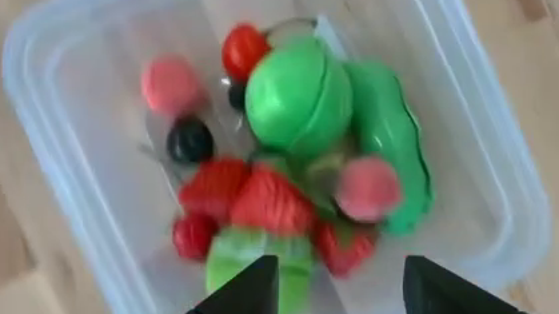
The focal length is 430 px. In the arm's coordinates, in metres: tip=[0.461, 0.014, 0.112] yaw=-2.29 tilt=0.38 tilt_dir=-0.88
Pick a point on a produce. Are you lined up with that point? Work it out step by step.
Produce: pixel (280, 199)
Going straight down, the gripper lands at: (320, 250)
Offset right in the image ≈ -0.018 m
Offset up in the image ≈ 0.023 m
Image right, in the arm's axes = (cos(yaw), sin(yaw)) = (cos(-2.29), sin(-2.29)) = (-0.659, -0.752)
Image up, in the arm's axes = (-sin(yaw), cos(yaw)) = (0.752, -0.659)
Move = offset right * image right + offset up * image up = -0.018 * (-0.659, -0.752) + 0.023 * (0.752, -0.659) = (0.029, -0.002) m
Target = tip + move = (0.461, 0.014) + (0.029, -0.002) = (0.490, 0.012) m
Distance to move = sqrt(0.029^2 + (-0.002)^2) = 0.029 m
Lined up (within 0.02 m)? 0.029 >= 0.02, so no
